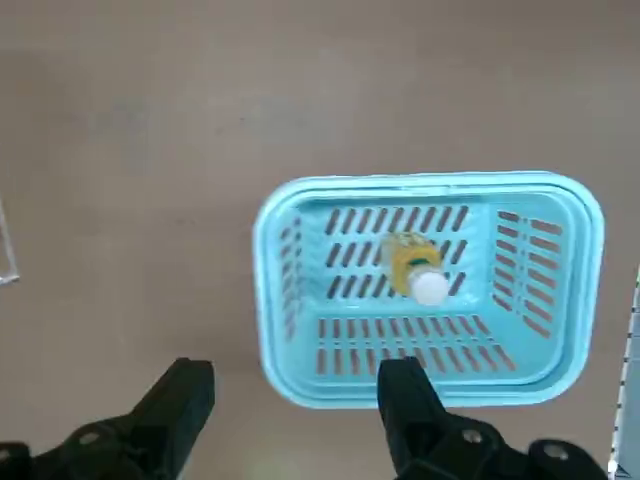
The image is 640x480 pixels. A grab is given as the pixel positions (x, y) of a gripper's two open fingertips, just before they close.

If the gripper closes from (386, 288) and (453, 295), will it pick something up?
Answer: Yes

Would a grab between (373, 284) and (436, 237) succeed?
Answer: No

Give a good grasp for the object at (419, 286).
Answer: [[390, 301], [448, 250]]

